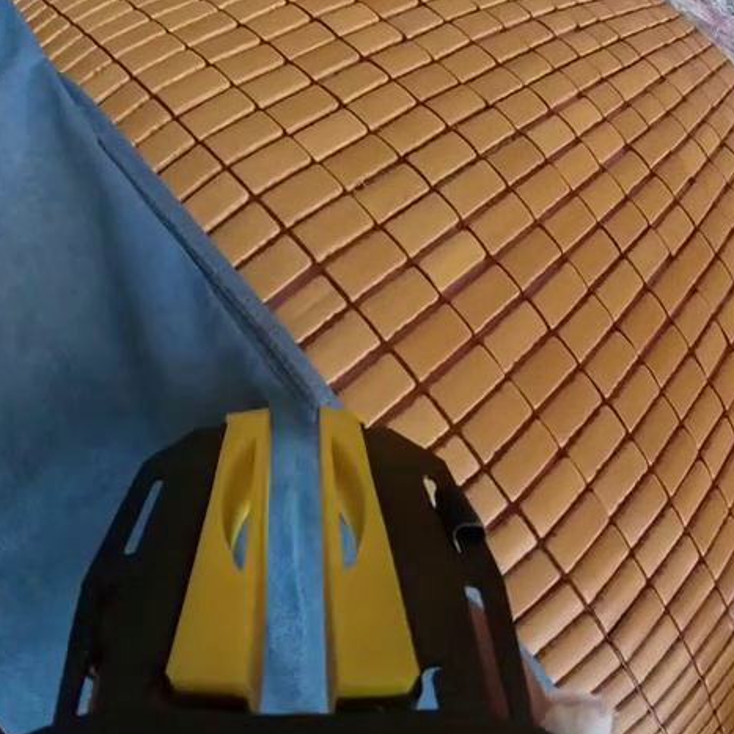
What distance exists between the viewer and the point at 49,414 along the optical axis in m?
0.158

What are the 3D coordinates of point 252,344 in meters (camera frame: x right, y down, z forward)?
(-0.047, -0.010, 0.177)

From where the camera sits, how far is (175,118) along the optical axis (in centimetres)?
20.2

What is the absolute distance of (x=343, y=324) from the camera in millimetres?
191

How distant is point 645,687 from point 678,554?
0.075 metres

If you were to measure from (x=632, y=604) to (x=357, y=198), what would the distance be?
0.805ft

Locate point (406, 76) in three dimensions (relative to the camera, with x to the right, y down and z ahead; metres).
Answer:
(0.028, -0.169, 0.230)

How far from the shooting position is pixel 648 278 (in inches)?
8.96

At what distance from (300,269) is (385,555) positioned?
0.145m

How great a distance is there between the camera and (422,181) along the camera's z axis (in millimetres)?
214

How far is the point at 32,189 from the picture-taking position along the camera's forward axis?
176 millimetres

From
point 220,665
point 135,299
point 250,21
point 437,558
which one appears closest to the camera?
point 220,665

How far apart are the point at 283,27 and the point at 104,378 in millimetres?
233

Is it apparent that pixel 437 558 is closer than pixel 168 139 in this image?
Yes

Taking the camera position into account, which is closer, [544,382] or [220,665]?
[220,665]

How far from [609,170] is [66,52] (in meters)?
0.346

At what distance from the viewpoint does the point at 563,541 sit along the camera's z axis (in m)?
0.186

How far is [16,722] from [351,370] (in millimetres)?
245

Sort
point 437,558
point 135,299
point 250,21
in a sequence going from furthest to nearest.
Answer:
point 250,21
point 135,299
point 437,558

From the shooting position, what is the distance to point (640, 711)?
0.555 feet

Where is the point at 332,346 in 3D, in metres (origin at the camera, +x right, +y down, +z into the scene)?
(-0.015, -0.009, 0.188)

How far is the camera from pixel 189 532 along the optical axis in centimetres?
7.4
